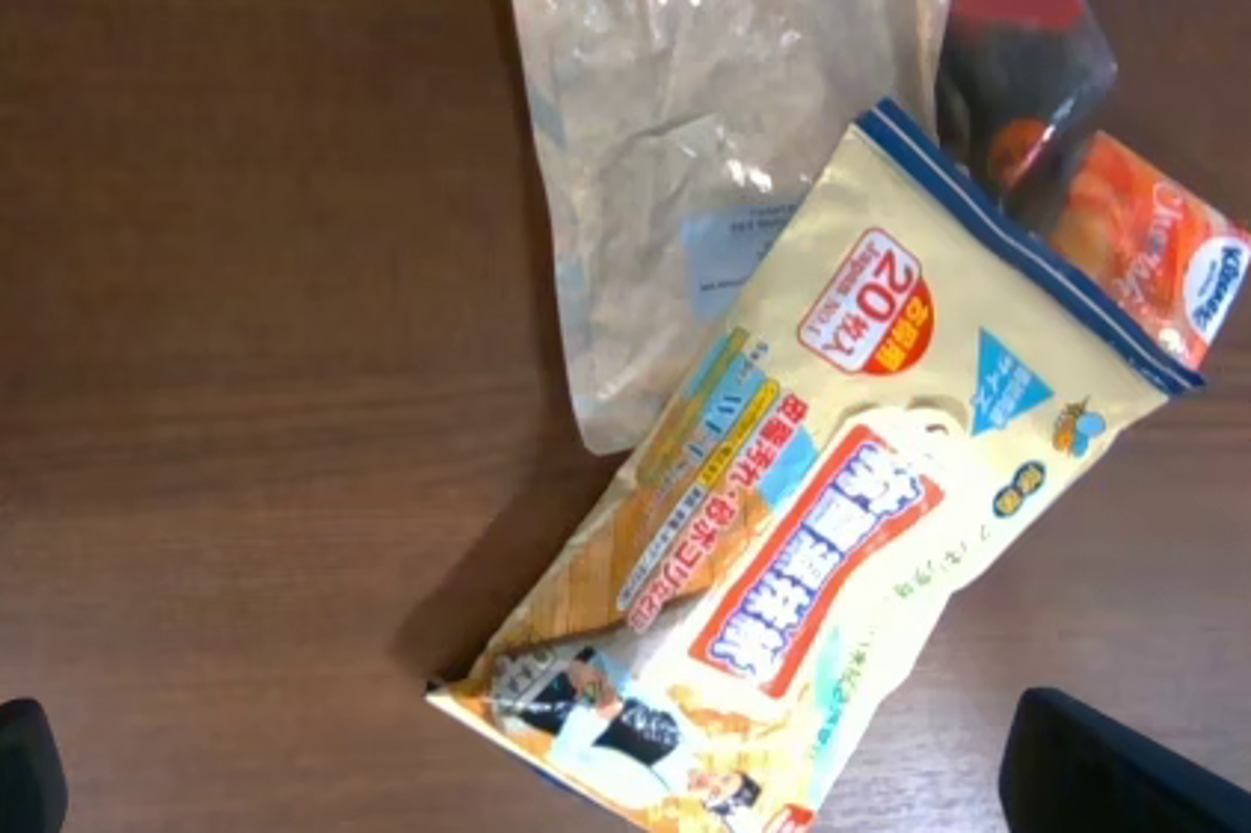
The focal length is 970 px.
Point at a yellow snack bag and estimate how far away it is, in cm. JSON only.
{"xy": [923, 377], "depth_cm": 27.4}
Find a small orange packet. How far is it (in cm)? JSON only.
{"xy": [1145, 238], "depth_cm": 31.1}
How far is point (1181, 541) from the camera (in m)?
0.357
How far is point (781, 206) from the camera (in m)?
0.290
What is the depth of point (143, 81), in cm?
28.4
